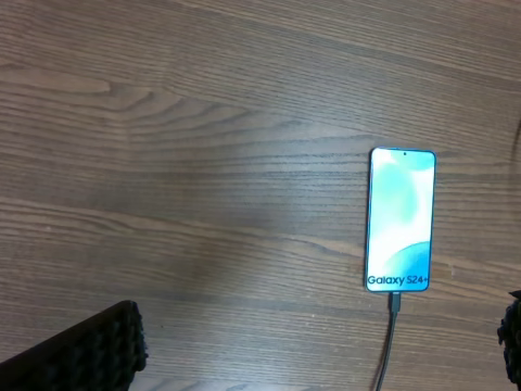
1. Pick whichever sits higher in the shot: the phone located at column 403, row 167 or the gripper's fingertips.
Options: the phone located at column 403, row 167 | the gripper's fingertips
the phone located at column 403, row 167
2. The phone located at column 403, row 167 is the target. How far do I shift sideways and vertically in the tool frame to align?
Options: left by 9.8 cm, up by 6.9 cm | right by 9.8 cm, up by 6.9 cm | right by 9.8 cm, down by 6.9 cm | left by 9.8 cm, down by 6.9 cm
right by 9.8 cm, down by 6.9 cm
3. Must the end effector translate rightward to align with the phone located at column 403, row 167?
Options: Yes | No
Yes
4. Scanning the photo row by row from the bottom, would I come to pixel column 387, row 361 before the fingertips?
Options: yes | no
yes
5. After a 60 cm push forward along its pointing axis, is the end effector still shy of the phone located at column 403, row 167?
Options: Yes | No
No
